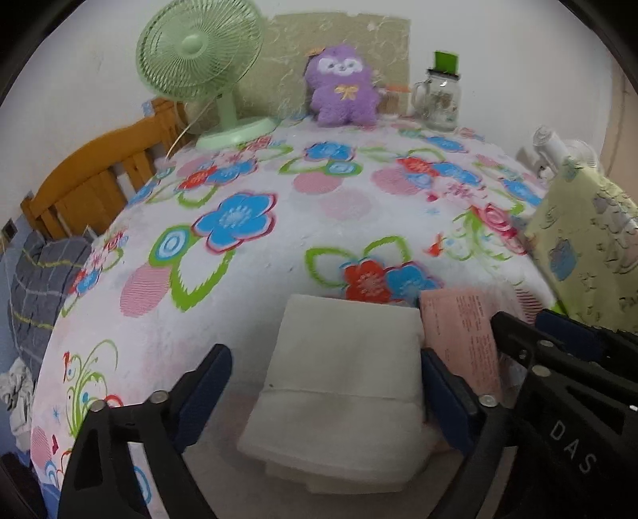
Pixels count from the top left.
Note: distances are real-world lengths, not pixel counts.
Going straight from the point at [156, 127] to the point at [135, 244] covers 45.3 cm.
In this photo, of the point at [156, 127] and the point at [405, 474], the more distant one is the point at [156, 127].
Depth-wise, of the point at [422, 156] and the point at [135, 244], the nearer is the point at [135, 244].
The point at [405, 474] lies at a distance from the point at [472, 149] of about 48.5 cm.
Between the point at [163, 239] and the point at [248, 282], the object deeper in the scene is the point at [163, 239].
